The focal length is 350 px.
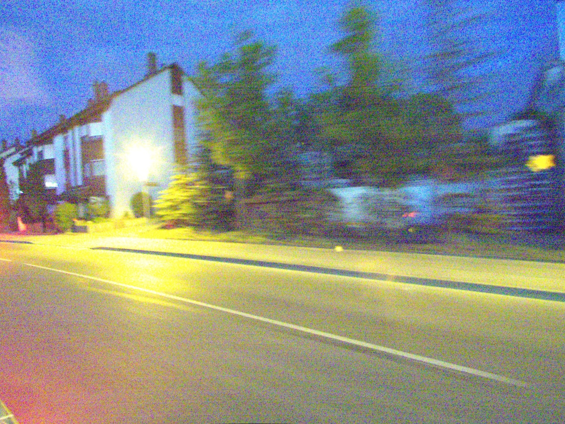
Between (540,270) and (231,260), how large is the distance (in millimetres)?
7210

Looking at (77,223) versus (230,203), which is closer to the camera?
(230,203)

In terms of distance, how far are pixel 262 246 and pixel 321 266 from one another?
4422mm

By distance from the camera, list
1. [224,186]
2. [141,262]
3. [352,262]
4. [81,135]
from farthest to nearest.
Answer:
1. [81,135]
2. [224,186]
3. [141,262]
4. [352,262]

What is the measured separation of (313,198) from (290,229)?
1.45 m

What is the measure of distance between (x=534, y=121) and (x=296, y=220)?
14.1 metres

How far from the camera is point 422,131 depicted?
10.0m

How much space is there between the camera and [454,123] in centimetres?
989

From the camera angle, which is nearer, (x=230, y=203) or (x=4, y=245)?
(x=230, y=203)

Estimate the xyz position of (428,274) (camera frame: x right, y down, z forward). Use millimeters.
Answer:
(2937, 1226, 7372)

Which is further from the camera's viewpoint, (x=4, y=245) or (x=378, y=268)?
(x=4, y=245)

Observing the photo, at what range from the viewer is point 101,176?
24.6 meters

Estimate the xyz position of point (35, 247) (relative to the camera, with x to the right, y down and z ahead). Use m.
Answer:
(-12.73, 1.80, 17.31)

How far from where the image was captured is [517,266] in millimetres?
7722

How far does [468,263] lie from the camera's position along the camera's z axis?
8.27m

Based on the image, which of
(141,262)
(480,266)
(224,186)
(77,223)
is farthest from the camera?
(77,223)

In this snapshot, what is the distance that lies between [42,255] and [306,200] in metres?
11.0

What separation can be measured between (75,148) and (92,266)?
19696 mm

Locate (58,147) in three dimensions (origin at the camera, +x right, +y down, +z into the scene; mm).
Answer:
(-19686, -5468, 29554)

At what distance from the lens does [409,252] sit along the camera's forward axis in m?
9.67

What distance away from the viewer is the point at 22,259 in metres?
12.6

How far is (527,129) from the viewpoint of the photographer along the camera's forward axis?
61.9ft

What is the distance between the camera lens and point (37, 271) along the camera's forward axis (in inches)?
372
